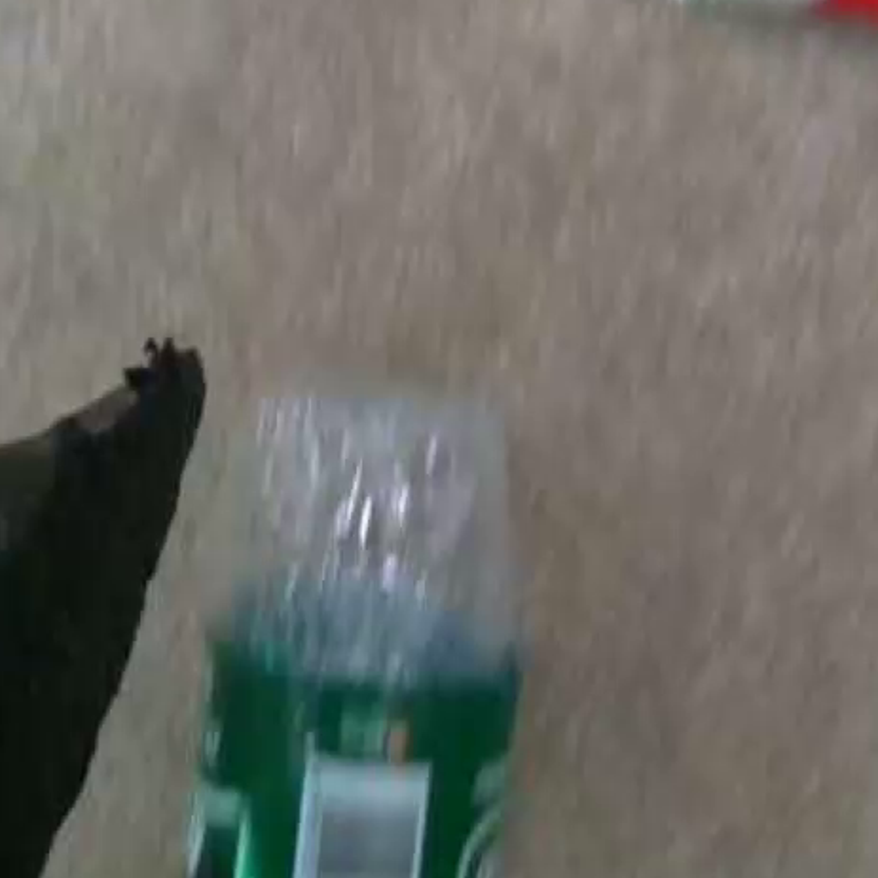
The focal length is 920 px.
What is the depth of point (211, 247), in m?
0.22
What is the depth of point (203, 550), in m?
0.21
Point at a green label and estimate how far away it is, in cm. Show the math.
Pixel: (349, 797)
Edge pixels: (194, 813), (494, 841)
Size in pixels = √((494 − 194)² + (841 − 813)²) = 301 px
True size ≈ 5.3 cm
Depth = focal length × true size / size in pixels = 920 × 5.3 / 301 = 16.2 cm
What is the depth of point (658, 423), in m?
0.23
